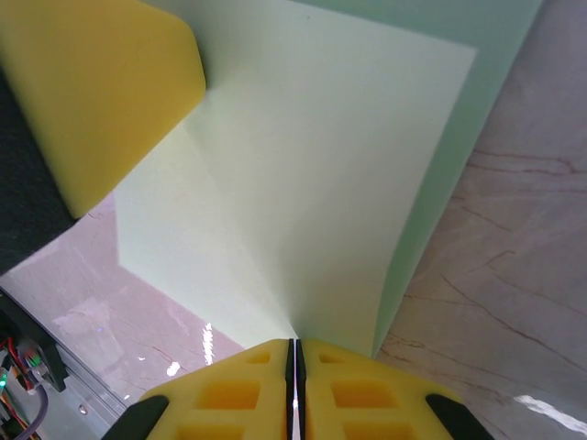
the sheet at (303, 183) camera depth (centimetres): 7.5
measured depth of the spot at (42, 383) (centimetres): 38.7
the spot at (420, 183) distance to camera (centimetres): 6.1
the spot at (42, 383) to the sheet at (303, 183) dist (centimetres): 45.2
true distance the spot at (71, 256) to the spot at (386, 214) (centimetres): 16.8
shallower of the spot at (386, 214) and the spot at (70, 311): spot at (386, 214)
